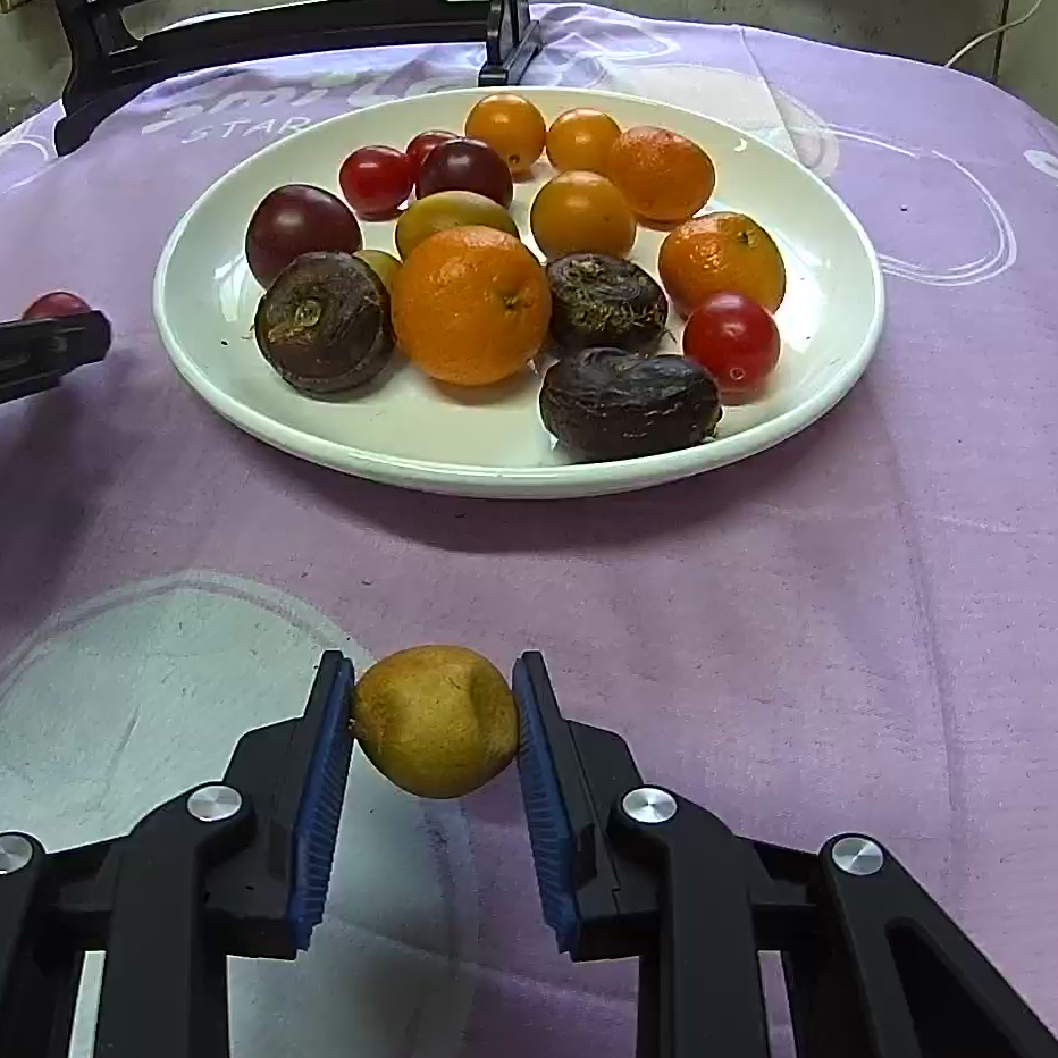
Q1. Width of the yellow fruit @ (433, 708) greater than 0.05 m?
a. No
b. Yes
A1. a.

Q2. What distance separates the small red tomato @ (729, 335) from the yellow fruit @ (433, 708)?
a. 0.64 m
b. 0.30 m
c. 0.14 m
A2. c.

Q3. At what distance from the camera does the small red tomato @ (729, 335) appear?
a. 0.37 m
b. 0.18 m
A3. b.

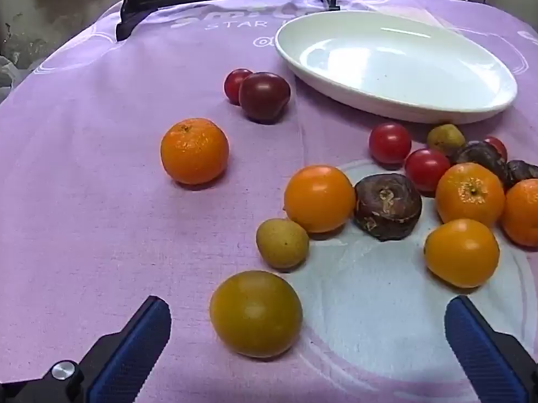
Q4. What distance separates the dark red tomato @ (389, 138) from the white plate @ (386, 65)?
a. 0.07 m
b. 0.16 m
c. 0.02 m
d. 0.03 m
A4. b.

Q5. At what distance from the camera does the dark red tomato @ (389, 138) appear?
a. 0.94 m
b. 0.11 m
c. 0.45 m
d. 0.22 m
A5. d.

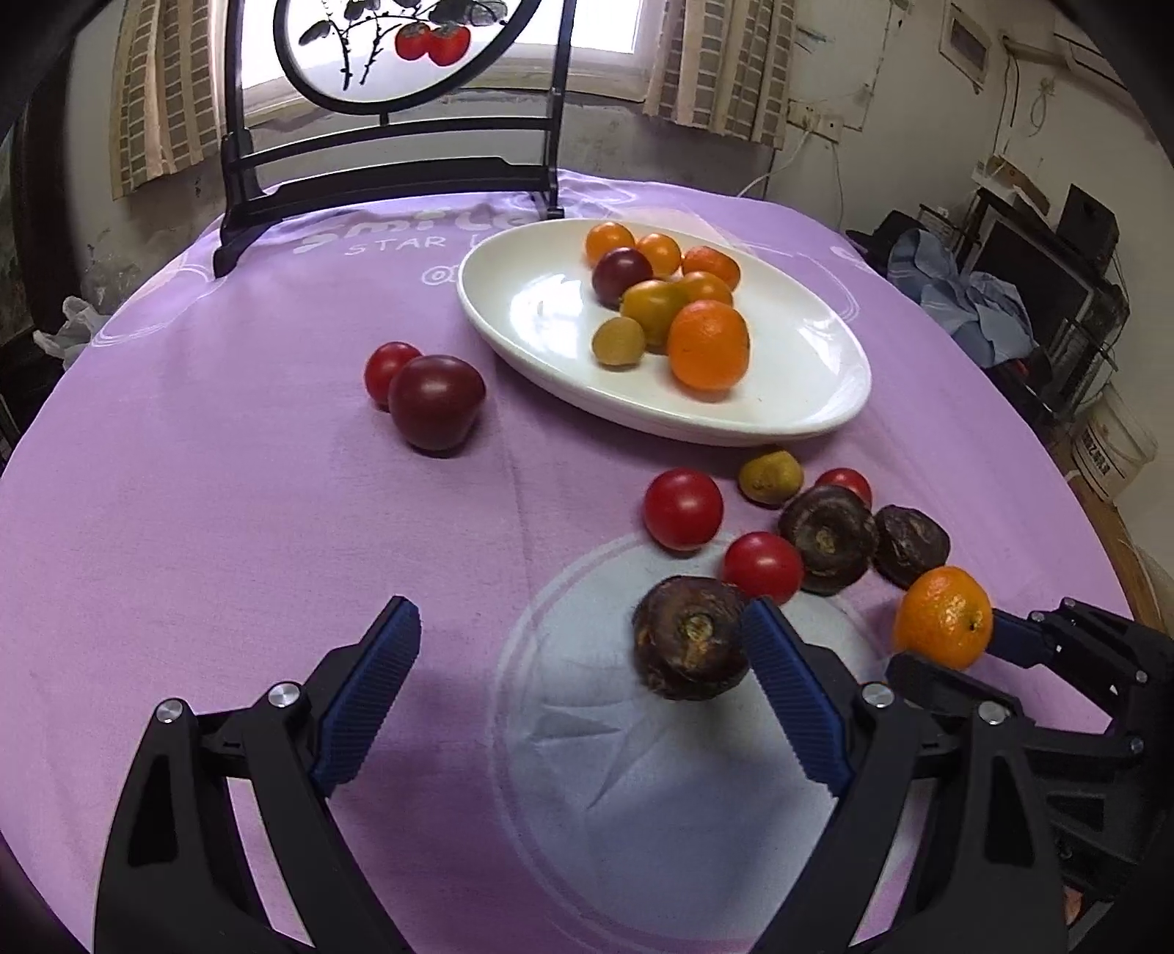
Q6. What distance separates the white plate @ (523, 286) from the dark brown wrinkled fruit @ (825, 521)?
a. 0.23 m
b. 0.11 m
A6. a.

Q7. At what distance from the camera does the dark red tomato @ (682, 501) appear?
a. 0.10 m
b. 0.16 m
A7. b.

